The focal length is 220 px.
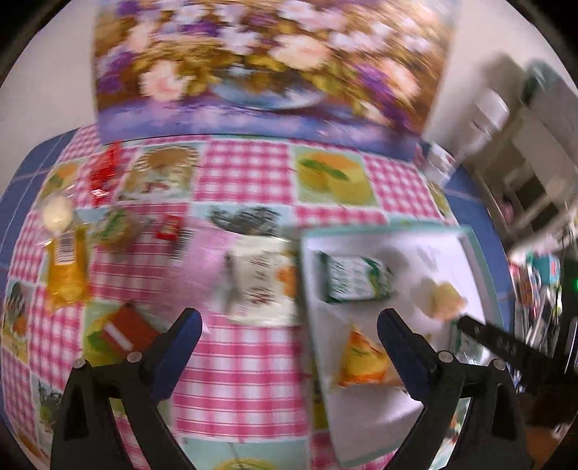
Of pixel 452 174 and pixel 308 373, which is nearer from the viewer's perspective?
pixel 308 373

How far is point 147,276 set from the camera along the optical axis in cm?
19.3

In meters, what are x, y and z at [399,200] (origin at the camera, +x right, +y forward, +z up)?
(0.165, 0.295, 0.071)

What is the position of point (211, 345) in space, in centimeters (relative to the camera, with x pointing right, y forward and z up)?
(-6.8, 17.6, -8.7)

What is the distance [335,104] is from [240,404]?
1.269 ft

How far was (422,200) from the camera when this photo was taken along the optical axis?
0.308 meters

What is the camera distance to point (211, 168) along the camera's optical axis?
0.267m

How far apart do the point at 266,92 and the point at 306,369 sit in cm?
34.5

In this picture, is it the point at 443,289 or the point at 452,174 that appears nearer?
the point at 443,289

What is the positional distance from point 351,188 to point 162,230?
24.1cm

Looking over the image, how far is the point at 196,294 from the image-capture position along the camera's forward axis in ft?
0.539

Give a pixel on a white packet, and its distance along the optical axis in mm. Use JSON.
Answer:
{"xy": [262, 283], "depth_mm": 190}

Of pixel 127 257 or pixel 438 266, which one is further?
pixel 438 266

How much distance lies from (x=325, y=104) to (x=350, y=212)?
171 mm

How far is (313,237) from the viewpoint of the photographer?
0.218 m

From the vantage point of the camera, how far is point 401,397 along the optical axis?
0.557 feet

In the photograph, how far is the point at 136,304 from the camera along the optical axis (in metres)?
0.178

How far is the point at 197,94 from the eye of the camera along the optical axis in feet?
0.814

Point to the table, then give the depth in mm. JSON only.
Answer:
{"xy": [245, 170], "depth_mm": 273}
